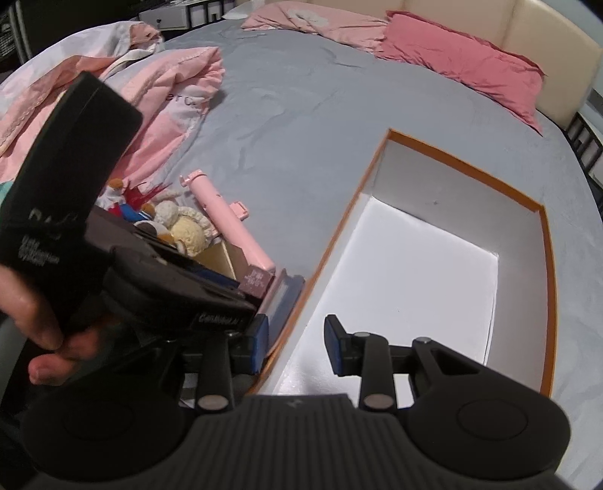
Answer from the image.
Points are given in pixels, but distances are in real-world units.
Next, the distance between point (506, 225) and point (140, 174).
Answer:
Approx. 508 mm
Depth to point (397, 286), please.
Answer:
Approx. 306 mm
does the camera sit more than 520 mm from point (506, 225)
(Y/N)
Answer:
N
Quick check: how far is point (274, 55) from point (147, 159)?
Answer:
Approx. 576 mm
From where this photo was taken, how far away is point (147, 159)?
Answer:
Approx. 382 mm
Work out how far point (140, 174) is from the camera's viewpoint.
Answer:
Approx. 356 mm
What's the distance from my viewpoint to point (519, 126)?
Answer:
Approx. 626 mm
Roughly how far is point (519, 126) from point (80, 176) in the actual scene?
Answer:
Approx. 1036 mm
